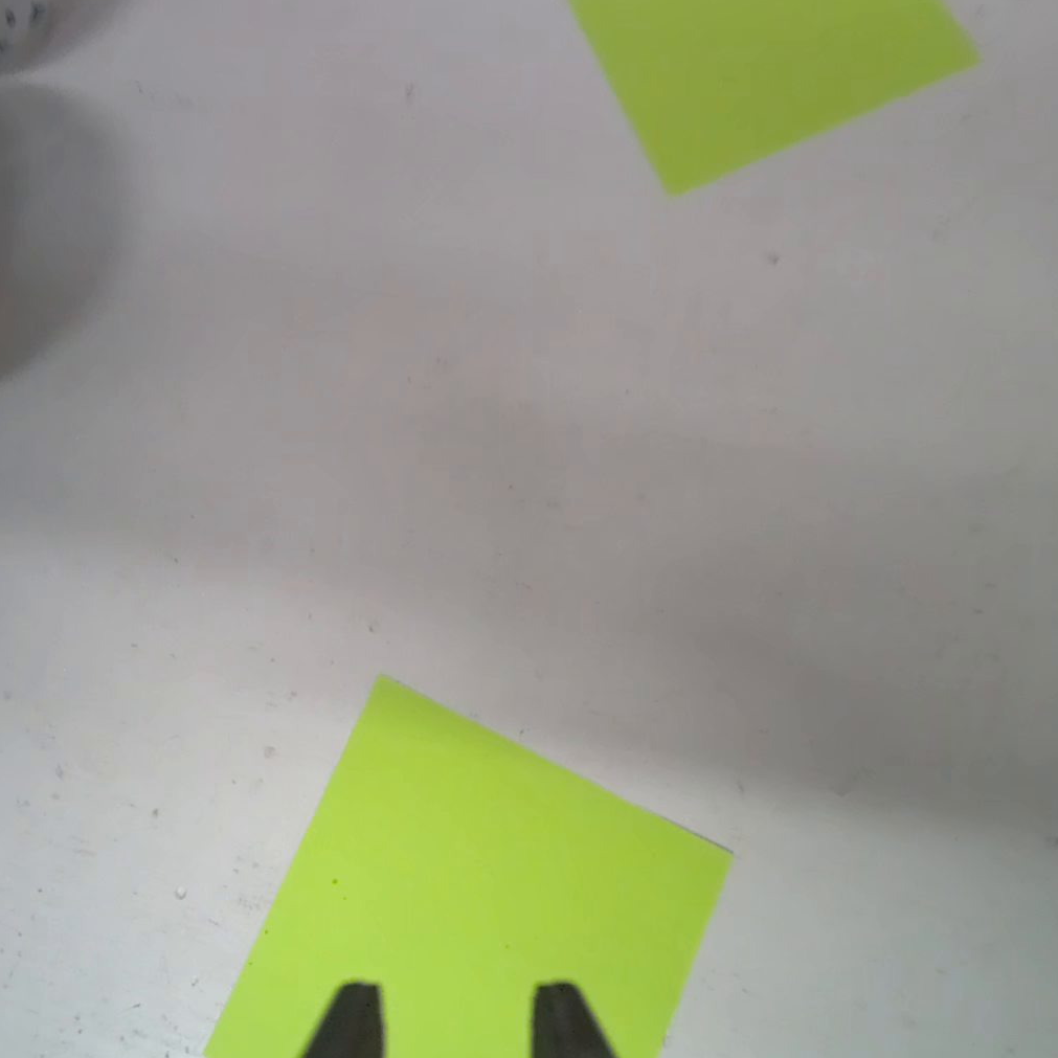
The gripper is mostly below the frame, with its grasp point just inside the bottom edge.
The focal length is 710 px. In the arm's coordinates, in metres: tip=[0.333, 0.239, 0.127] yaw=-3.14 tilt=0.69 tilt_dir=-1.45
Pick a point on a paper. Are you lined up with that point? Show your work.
Paper: at (478, 900)
Going straight down, the gripper lands at: (492, 893)
Offset right in the image ≈ -0.004 m
Offset up in the image ≈ -0.002 m
Image right, in the arm's axes = (cos(yaw), sin(yaw)) = (cos(-3.14), sin(-3.14)) = (-1.000, -0.002)
Image up, in the arm's axes = (-sin(yaw), cos(yaw)) = (0.002, -1.000)
Move = offset right × image right + offset up × image up = -0.004 × (-1.000, -0.002) + (-0.002) × (0.002, -1.000) = (0.004, 0.002) m
Target = tip + move = (0.333, 0.239) + (0.004, 0.002) = (0.337, 0.241) m
Length of the move = √(0.004² + 0.002²) = 0.004 m
Lined up (within 0.02 m)? 0.004 < 0.02, so yes
